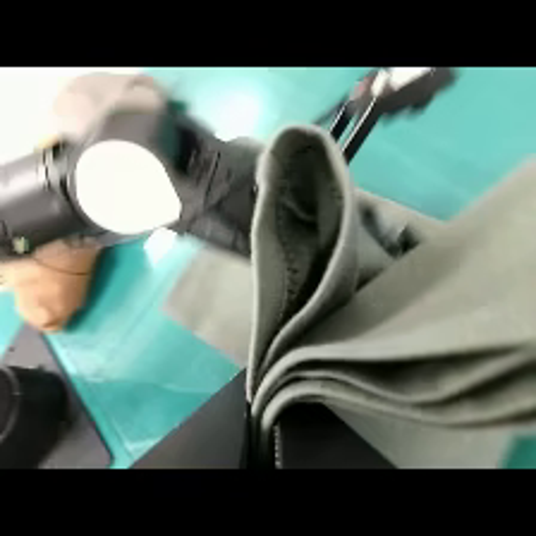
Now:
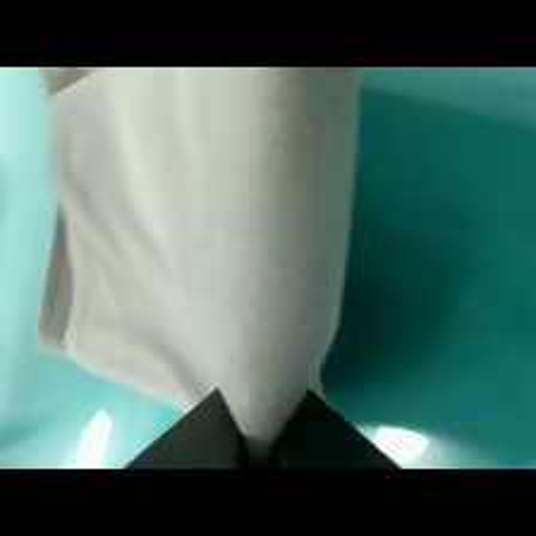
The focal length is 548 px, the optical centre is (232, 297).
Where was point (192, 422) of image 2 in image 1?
on the gripper
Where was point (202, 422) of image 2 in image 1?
on the gripper
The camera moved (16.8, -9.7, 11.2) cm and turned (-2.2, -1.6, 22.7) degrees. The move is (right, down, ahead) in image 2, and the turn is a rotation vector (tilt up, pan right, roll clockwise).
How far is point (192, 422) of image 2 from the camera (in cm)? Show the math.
Same point in image 1: it moves with the camera, so can't triangulate
Estimated depth ≈ 12.5 cm
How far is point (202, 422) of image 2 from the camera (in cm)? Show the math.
Same point in image 1: it moves with the camera, so can't triangulate
Estimated depth ≈ 12.6 cm
